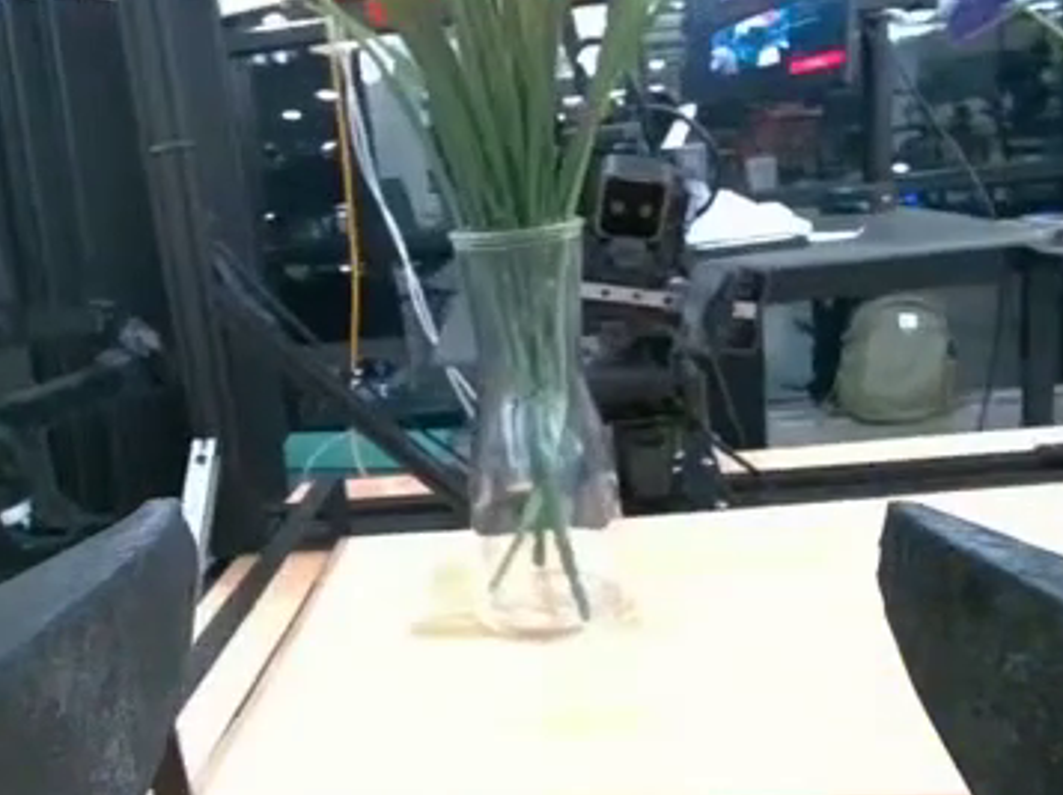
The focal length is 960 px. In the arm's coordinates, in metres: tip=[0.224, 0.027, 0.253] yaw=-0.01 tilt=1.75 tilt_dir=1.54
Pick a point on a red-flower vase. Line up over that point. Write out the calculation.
Red-flower vase: at (528, 436)
Going straight down, the gripper lands: below the picture
Error right in the picture ≈ 0.005 m
Error up in the picture ≈ 0.217 m
Picture right, in the arm's axes = (cos(yaw), sin(yaw)) = (cos(-0.01), sin(-0.01)) = (1.000, -0.010)
Picture up, in the arm's axes = (-sin(yaw), cos(yaw)) = (0.010, 1.000)
Move = error right · picture right + error up · picture up = 0.005 · (1.000, -0.010) + 0.217 · (0.010, 1.000) = (0.007, 0.217) m
New position = tip + move = (0.224, 0.027) + (0.007, 0.217) = (0.231, 0.244) m
Distance to move = √(0.007² + 0.217²) = 0.217 m
Lined up before moving (within 0.02 m)? 0.217 ≥ 0.02, so no
